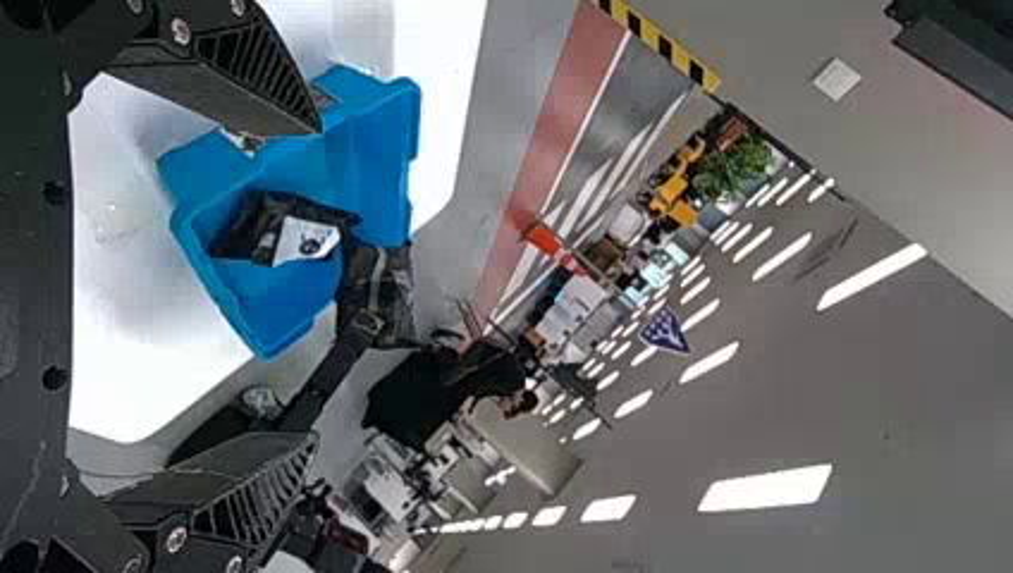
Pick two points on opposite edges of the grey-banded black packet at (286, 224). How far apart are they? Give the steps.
True span: about 6.9 cm
Edge pixels: (280, 263), (292, 195)
Apparent span = sqrt((292 - 280)^2 + (263 - 195)^2) = 69 px
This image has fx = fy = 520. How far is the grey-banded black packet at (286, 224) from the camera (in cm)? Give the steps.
Depth = focal length * true span / apparent span = 520 * 6.9 / 69 = 52.0 cm
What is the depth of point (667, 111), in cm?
679.0
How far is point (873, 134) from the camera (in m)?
2.036
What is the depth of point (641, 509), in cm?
478.9
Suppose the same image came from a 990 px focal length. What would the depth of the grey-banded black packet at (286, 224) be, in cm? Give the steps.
Depth = focal length * true span / apparent span = 990 * 6.9 / 69 = 99.0 cm
